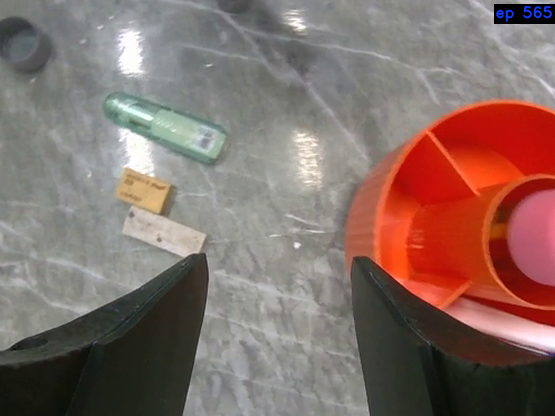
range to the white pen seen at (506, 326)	229 millimetres
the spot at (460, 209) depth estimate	227 millimetres
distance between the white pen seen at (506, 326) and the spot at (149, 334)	204 millimetres
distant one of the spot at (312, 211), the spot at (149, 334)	the spot at (312, 211)
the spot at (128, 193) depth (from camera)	297 millimetres
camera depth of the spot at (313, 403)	307 millimetres
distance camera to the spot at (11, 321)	304 millimetres
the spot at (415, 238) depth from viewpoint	275 millimetres
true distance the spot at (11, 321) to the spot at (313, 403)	216 millimetres
